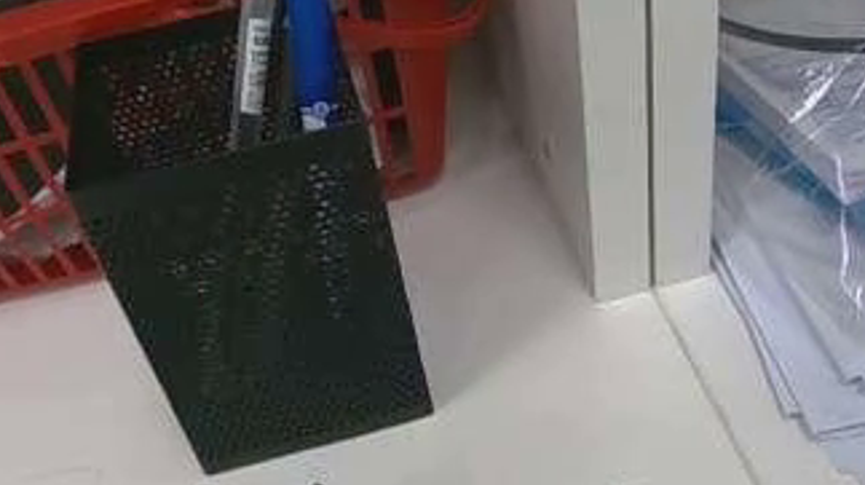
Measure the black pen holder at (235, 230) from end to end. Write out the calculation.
Real size ≈ 12.8 cm
Opposite edges: (182, 23), (292, 451)
Size in the image = √((292 - 182)² + (451 - 23)²) = 442 px
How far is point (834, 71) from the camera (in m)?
0.317
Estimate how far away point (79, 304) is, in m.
0.380
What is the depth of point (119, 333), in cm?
36.6
